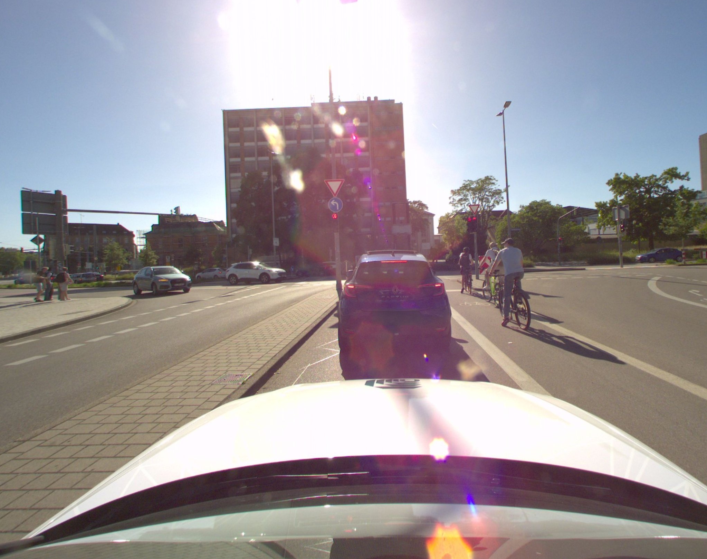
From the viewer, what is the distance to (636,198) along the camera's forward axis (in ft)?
136

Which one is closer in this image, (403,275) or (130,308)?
(403,275)

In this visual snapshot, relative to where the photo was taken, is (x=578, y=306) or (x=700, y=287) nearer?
(x=578, y=306)

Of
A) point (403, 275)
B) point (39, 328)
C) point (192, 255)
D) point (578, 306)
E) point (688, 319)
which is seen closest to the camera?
point (403, 275)

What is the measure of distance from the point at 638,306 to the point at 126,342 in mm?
11972

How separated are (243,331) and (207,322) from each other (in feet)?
8.69

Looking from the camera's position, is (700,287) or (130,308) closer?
(700,287)

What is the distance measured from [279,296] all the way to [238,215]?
42710mm

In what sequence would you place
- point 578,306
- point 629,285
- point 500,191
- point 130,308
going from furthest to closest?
point 500,191, point 130,308, point 629,285, point 578,306

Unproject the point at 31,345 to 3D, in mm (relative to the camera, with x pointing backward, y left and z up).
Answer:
(-7787, 6574, -1301)

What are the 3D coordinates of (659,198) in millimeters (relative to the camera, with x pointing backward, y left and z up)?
(-37161, -37986, 9749)

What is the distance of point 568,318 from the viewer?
23.4 feet

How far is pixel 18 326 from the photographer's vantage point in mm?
10396

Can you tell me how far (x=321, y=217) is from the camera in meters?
56.4

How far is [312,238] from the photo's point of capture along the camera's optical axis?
52059 mm

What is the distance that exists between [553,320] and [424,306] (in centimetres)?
394

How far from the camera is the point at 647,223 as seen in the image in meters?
38.0

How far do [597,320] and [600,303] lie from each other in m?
2.53

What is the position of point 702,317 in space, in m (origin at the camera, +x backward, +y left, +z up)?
(-6.65, -7.61, -0.84)

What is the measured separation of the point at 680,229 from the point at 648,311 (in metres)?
37.2

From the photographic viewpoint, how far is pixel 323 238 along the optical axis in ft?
171

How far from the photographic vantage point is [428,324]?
490 centimetres

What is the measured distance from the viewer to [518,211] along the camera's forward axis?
4320 cm
